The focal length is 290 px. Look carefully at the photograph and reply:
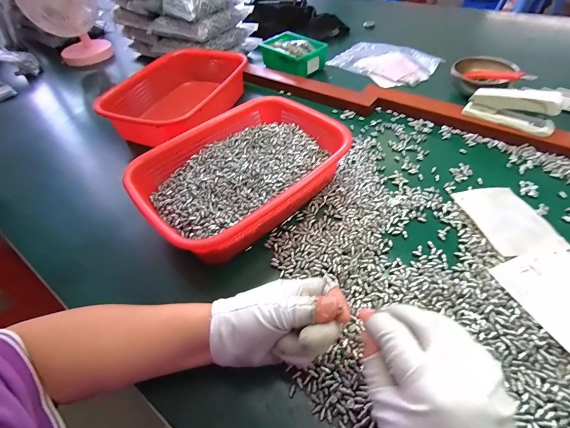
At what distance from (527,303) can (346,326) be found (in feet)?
0.620

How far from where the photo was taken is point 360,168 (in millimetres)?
460

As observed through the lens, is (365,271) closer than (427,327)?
No

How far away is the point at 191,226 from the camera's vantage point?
352 millimetres

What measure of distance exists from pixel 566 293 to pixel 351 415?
10.15 inches

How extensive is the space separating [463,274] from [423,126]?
0.302 metres

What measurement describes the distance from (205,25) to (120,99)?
0.275 m

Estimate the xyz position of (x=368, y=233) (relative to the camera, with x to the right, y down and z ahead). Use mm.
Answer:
(108, 25, 372)

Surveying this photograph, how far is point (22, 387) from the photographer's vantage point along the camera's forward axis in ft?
0.734

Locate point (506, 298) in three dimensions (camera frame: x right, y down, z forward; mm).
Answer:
(234, 89, 302)

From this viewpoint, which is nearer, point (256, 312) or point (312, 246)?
point (256, 312)

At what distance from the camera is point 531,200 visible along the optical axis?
0.393m

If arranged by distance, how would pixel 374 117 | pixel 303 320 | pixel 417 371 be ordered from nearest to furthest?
pixel 417 371 < pixel 303 320 < pixel 374 117

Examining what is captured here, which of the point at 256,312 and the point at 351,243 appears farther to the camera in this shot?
the point at 351,243

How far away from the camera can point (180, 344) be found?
247 millimetres

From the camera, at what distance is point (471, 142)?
0.482 metres

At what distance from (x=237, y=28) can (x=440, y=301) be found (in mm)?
772

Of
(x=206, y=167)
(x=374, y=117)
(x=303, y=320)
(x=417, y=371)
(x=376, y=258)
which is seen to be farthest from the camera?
(x=374, y=117)

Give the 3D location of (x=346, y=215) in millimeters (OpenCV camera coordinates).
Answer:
(86, 2, 397)

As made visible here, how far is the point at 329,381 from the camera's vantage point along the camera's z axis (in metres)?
0.267

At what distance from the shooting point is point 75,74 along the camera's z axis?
804 mm

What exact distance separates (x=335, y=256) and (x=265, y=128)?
0.252 m

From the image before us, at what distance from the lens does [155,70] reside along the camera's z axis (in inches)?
24.72
